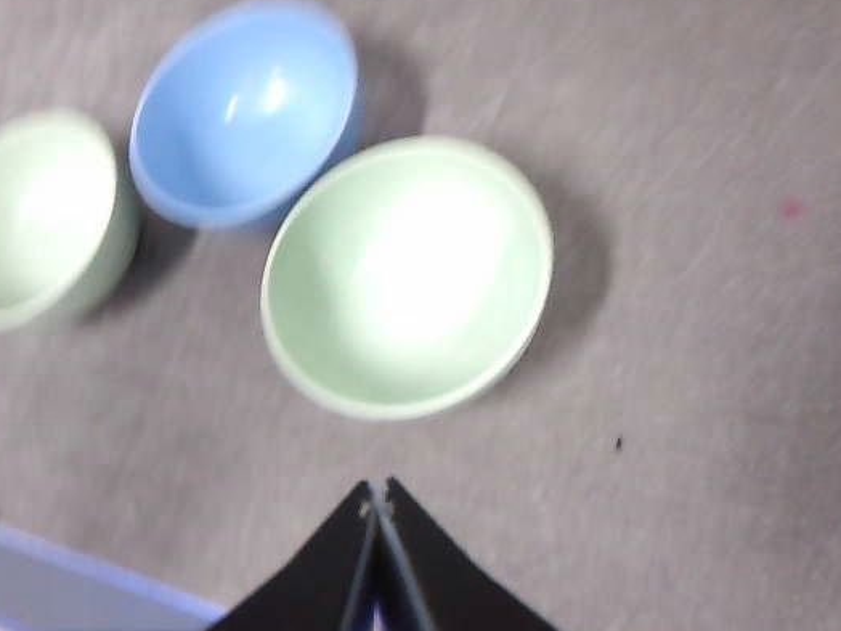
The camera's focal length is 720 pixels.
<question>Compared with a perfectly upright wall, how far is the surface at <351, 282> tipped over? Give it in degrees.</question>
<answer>57°</answer>
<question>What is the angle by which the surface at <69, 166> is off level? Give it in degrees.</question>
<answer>58°</answer>
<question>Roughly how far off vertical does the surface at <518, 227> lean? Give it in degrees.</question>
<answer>26°</answer>
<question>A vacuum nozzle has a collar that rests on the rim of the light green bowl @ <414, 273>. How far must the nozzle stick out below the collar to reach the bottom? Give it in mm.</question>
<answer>52 millimeters</answer>
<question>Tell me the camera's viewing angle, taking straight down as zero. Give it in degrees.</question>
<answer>27°</answer>
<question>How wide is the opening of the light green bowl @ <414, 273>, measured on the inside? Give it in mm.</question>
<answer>131 millimeters</answer>
